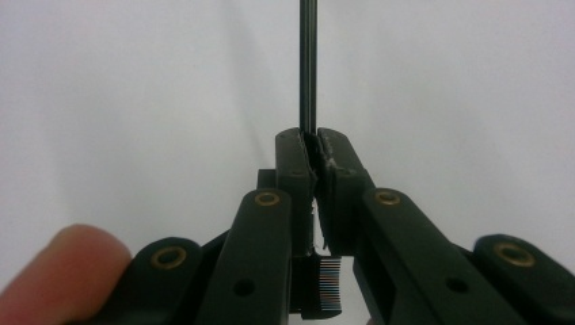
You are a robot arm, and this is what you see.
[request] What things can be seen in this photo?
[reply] A black gripper with brass-coloured rings, a thin dark upright object, a ribbed dark piece, part of a finger, and a pale background.
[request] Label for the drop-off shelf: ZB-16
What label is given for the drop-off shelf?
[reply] ZB-16
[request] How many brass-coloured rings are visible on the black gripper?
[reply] There are four brass-coloured rings on the gripper.
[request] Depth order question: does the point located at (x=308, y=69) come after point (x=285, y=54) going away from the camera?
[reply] nope
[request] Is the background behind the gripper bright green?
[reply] No, it is pale.
